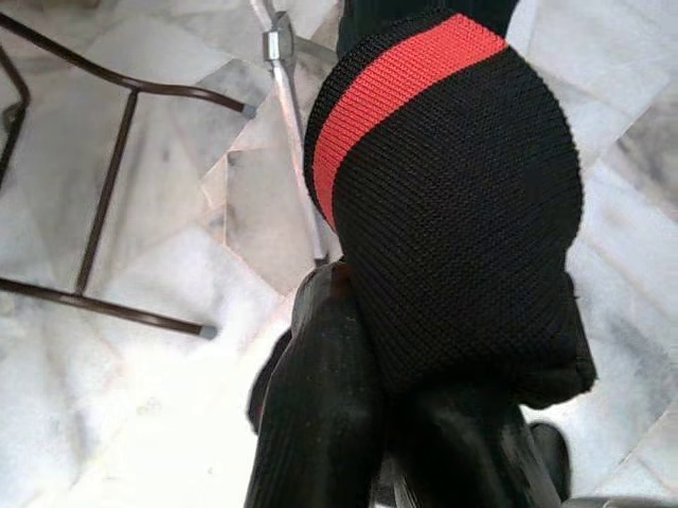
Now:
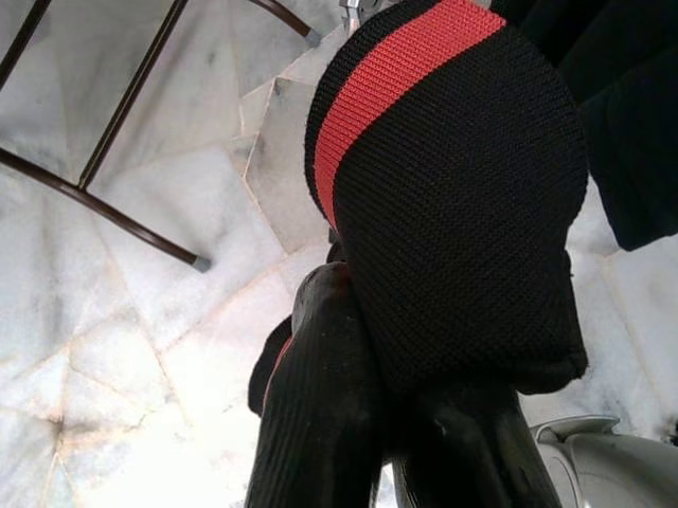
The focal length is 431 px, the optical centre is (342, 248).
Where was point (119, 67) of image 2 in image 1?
[85, 188]
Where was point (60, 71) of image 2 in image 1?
[33, 209]
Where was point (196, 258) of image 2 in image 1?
[201, 328]
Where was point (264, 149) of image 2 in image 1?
[235, 214]
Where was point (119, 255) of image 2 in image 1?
[126, 352]
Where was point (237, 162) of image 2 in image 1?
[214, 232]
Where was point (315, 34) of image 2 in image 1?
[250, 107]
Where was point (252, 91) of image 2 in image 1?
[210, 170]
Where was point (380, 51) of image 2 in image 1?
moved
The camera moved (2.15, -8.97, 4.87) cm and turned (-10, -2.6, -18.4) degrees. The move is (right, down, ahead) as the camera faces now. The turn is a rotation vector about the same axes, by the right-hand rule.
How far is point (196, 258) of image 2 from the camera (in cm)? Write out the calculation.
Same point in image 1: (201, 328)
Lens distortion: small
Without the rotation = (201, 328) rotated by (10, 2.6, 18.4) degrees = (217, 208)
Shift in y = 208 - 258 = -50 px
Pixels from centre = 208 - 248 = -40 px
Depth = (focal length * move down - pixels from centre * move ahead) / shift = (431 * (-8.97) - (-40) * 4.87) / (-50) = (-3866.07 - (-194.8)) / (-50) = -3671.27 / (-50) = 73.4 cm
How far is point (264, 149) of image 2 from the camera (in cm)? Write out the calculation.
Same point in image 1: (235, 214)
Lens distortion: small
Without the rotation = (235, 214) rotated by (10, 2.6, 18.4) degrees = (281, 108)
Shift in y = 108 - 149 = -41 px
Pixels from centre = 108 - 248 = -140 px
Depth = (focal length * move down - pixels from centre * move ahead) / shift = (431 * (-8.97) - (-140) * 4.87) / (-41) = (-3866.07 - (-681.8)) / (-41) = -3184.27 / (-41) = 77.7 cm
